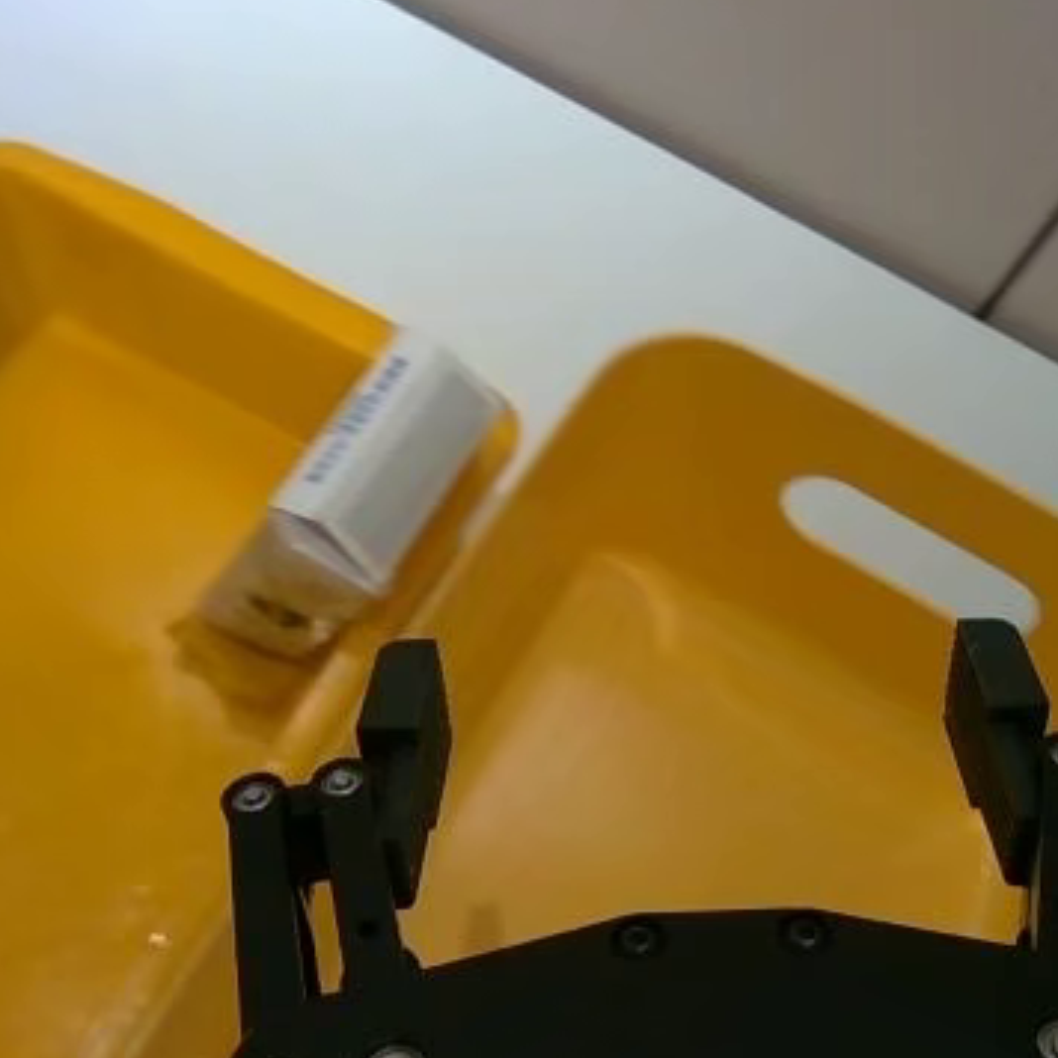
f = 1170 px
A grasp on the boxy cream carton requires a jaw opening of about 3.2 cm.
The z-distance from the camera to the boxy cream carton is 27.3 cm.
